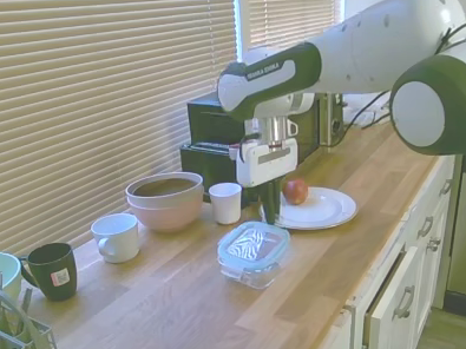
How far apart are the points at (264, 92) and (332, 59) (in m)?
0.127
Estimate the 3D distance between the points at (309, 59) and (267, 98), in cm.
10.8
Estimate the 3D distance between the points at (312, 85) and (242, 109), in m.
0.155
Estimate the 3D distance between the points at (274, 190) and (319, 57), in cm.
37.5
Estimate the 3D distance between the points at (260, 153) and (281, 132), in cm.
6.2
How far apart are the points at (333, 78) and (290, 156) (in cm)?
37.2
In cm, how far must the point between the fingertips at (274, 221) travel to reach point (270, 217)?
1.4
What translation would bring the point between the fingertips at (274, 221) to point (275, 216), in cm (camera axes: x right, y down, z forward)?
0.2, -1.0, -1.7
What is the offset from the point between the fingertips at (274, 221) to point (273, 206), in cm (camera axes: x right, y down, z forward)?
-0.4, -2.9, -2.5
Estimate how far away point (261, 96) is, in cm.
72.4
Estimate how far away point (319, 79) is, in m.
0.641
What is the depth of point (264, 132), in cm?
90.3
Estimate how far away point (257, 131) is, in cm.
90.6
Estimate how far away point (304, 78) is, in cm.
64.5
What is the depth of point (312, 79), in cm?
64.2
